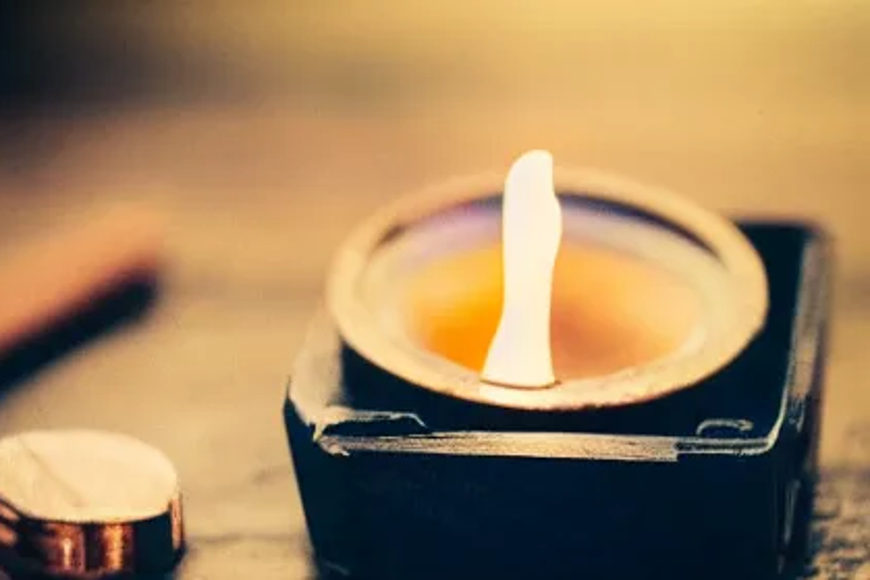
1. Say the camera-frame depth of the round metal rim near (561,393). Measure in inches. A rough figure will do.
Roughly 10 inches
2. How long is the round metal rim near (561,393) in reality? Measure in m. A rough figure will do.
Roughly 0.05 metres
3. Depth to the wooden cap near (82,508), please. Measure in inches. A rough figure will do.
Roughly 11 inches
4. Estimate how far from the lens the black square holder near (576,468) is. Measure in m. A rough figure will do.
Roughly 0.26 metres
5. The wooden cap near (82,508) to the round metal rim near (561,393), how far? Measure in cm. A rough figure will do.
Roughly 6 centimetres
